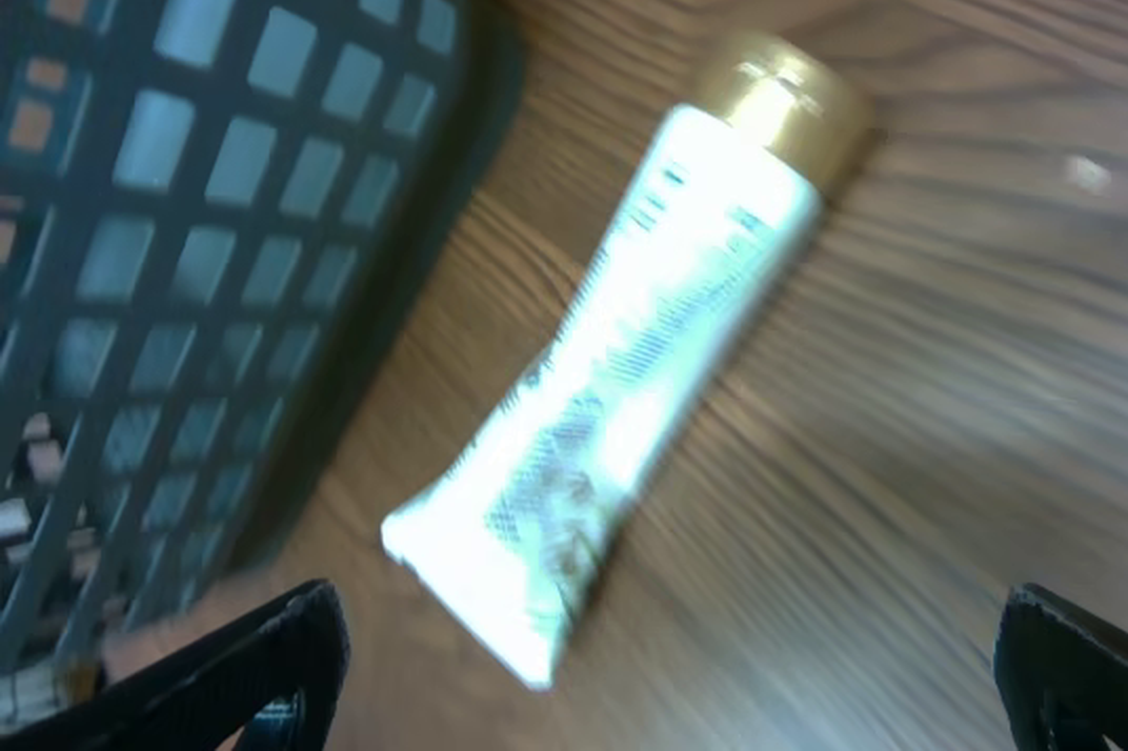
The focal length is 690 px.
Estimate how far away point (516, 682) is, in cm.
27.0
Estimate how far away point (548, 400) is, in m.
0.19
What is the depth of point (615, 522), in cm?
24.2
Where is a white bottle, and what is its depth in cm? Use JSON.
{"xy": [501, 533], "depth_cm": 21.4}
